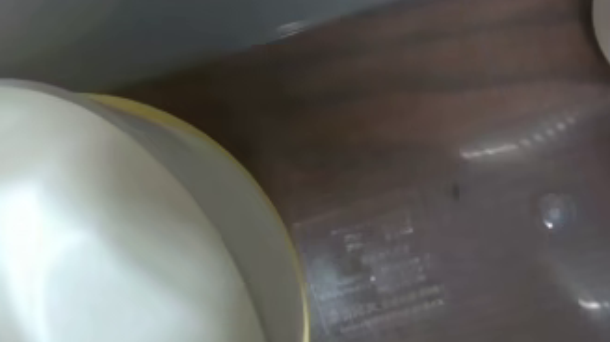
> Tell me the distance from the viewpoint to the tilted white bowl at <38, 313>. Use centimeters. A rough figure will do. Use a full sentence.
From the viewpoint of this photo, the tilted white bowl at <38, 313> is 17 centimetres away.
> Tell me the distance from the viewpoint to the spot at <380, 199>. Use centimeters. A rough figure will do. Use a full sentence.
From the viewpoint of this photo, the spot at <380, 199> is 20 centimetres away.
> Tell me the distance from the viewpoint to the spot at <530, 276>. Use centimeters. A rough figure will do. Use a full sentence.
From the viewpoint of this photo, the spot at <530, 276> is 20 centimetres away.
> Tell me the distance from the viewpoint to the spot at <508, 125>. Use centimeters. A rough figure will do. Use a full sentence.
From the viewpoint of this photo, the spot at <508, 125> is 20 centimetres away.
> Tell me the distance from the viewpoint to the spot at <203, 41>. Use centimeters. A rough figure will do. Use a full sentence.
From the viewpoint of this photo, the spot at <203, 41> is 20 centimetres away.
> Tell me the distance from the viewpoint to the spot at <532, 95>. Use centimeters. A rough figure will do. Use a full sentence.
From the viewpoint of this photo, the spot at <532, 95> is 20 centimetres away.
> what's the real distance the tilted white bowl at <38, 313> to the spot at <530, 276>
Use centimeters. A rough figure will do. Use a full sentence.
The direct distance between the tilted white bowl at <38, 313> and the spot at <530, 276> works out to 15 centimetres.
